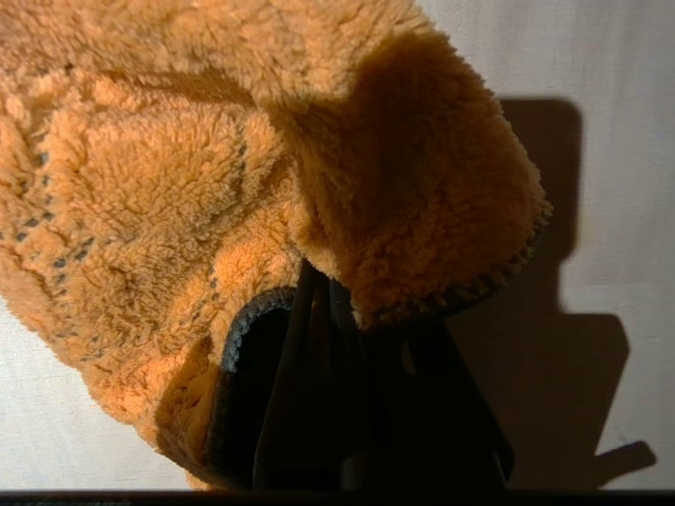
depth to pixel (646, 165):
126 millimetres
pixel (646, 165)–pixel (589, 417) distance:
84 millimetres
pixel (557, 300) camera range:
139 millimetres
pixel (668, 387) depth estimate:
149 millimetres
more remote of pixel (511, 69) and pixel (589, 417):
Pixel (589, 417)
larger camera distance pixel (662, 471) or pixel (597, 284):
Pixel (662, 471)
